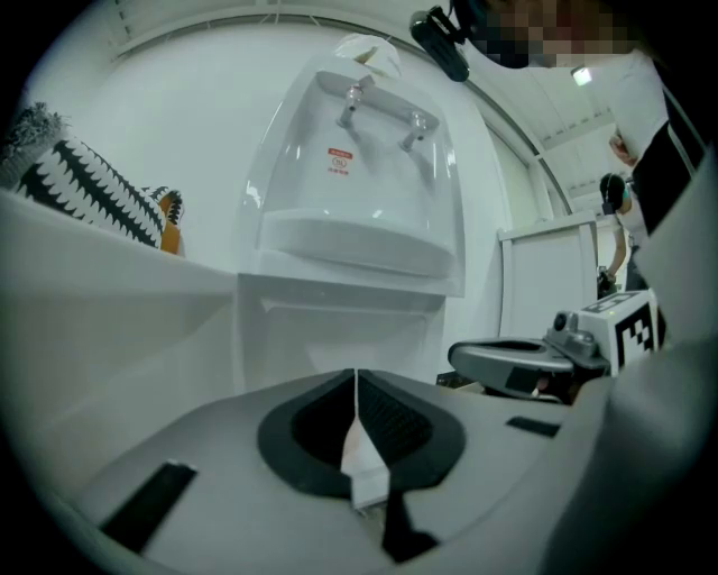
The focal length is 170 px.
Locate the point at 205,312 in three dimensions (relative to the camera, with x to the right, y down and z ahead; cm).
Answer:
(-10.6, 1.7, 9.4)

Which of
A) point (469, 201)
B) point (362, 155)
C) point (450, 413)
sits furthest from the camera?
point (469, 201)

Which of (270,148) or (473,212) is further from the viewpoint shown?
(473,212)

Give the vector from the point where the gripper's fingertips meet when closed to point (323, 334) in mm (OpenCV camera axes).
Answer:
(-51, 5, 96)

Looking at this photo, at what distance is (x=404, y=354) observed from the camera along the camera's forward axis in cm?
24.8

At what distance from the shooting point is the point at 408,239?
0.150m

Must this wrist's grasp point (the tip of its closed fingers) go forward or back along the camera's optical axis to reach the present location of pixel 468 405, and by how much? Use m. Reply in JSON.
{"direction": "back", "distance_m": 0.058}

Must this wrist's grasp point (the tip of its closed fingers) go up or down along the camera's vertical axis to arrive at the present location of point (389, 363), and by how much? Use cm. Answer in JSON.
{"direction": "down", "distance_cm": 6.1}

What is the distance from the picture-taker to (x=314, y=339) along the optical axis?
20.3 cm

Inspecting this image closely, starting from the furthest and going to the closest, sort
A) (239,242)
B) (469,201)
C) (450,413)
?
(469,201), (239,242), (450,413)

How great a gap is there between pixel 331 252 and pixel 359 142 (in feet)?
0.652

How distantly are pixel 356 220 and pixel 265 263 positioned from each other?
0.281 feet

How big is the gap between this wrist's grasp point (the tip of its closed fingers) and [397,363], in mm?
159

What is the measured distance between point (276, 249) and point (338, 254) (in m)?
0.055

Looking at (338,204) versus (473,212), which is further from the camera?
(473,212)

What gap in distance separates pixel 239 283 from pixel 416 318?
230 mm

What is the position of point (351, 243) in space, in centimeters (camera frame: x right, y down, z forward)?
(-0.5, -3.9, 14.3)

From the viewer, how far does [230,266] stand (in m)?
0.128

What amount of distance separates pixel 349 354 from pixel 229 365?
145 mm

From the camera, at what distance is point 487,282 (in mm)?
723

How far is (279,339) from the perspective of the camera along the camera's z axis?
0.188 meters

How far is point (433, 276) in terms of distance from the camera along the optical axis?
0.645 ft

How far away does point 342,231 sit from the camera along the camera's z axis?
0.135 m

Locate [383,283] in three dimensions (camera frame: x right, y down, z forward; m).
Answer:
(0.026, -0.005, 0.173)

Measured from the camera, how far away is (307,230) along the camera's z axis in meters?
0.132

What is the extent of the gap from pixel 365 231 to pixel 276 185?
110 mm
